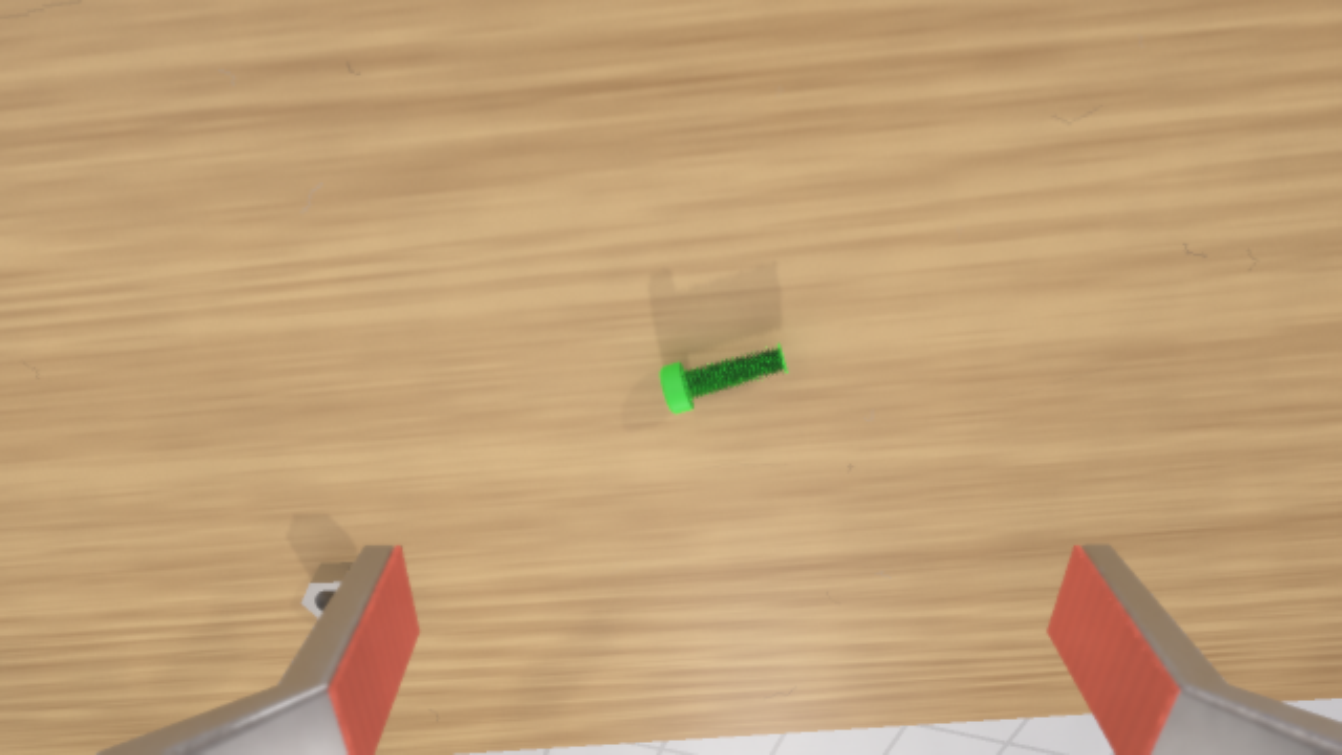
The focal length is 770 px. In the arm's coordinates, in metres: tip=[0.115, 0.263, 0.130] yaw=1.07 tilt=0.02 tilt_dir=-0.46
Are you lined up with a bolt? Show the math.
Bolt: at (716, 376)
Going straight down, the gripper lands at: (711, 346)
Offset right in the picture ≈ 0.001 m
Offset up in the picture ≈ -0.003 m
Picture right, in the arm's axes = (cos(yaw), sin(yaw)) = (cos(1.07), sin(1.07)) = (0.480, 0.877)
Picture up, in the arm's axes = (-sin(yaw), cos(yaw)) = (-0.877, 0.480)
Move = offset right × picture right + offset up × picture up = 0.001 × (0.480, 0.877) + (-0.003) × (-0.877, 0.480) = (0.003, -0.001) m
Target = tip + move = (0.115, 0.263) + (0.003, -0.001) = (0.118, 0.262) m
Distance to move = √(0.003² + (-0.001)²) = 0.003 m
Lined up (within 0.02 m)? 0.003 < 0.02, so yes
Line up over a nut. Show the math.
Nut: at (321, 584)
Going straight down, the gripper lands at: (711, 346)
Offset right in the picture ≈ -0.111 m
Offset up in the picture ≈ -0.071 m
Picture right, in the arm's axes = (cos(yaw), sin(yaw)) = (cos(1.07), sin(1.07)) = (0.480, 0.877)
Picture up, in the arm's axes = (-sin(yaw), cos(yaw)) = (-0.877, 0.480)
Move = offset right × picture right + offset up × picture up = -0.111 × (0.480, 0.877) + (-0.071) × (-0.877, 0.480) = (0.009, -0.131) m
Target = tip + move = (0.115, 0.263) + (0.009, -0.131) = (0.124, 0.132) m
Distance to move = √(0.009² + (-0.131)²) = 0.131 m
Lined up already (within 0.02 m)? 0.131 ≥ 0.02, so no
